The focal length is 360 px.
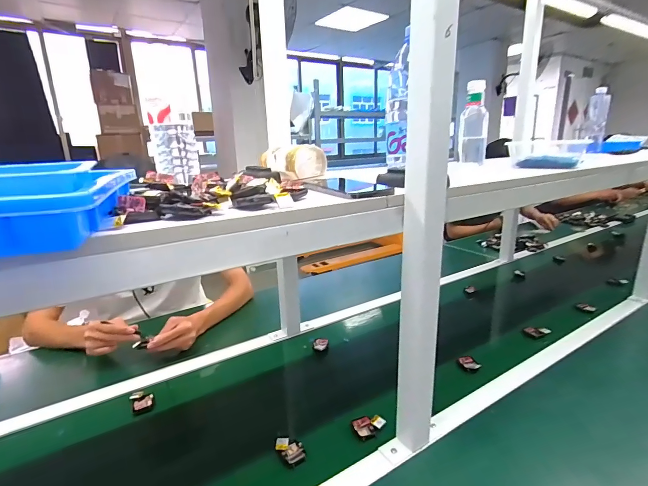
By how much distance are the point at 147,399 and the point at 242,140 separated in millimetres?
2166

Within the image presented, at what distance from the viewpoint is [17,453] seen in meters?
0.599

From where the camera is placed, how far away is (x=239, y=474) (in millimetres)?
546

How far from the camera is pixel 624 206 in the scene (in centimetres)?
185.0

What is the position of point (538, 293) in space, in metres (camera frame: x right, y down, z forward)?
(0.830, 0.195, 1.384)

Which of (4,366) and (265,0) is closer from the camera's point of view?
(265,0)

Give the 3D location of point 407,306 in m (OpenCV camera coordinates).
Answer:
(0.122, 0.092, 0.521)

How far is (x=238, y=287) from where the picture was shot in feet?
3.464

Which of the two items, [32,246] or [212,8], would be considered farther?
[212,8]

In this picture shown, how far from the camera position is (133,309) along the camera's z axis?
1070mm

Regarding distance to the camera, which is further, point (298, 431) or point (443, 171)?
point (298, 431)

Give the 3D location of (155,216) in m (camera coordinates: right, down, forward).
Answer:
(-0.172, -0.027, 0.365)

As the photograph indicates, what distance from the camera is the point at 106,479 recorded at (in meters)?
0.666

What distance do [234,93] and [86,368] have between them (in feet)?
6.928

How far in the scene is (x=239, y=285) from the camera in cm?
105.8

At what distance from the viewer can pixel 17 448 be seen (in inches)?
23.82

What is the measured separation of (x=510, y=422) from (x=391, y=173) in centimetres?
46.9

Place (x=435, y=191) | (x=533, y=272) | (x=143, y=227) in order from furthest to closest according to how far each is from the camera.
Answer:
(x=533, y=272) > (x=435, y=191) > (x=143, y=227)

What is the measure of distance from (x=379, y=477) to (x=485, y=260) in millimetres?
1030

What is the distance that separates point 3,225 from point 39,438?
59.2cm

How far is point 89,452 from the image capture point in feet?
2.142

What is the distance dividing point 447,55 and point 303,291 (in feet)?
3.307

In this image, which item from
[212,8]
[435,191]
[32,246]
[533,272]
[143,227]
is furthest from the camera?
[212,8]
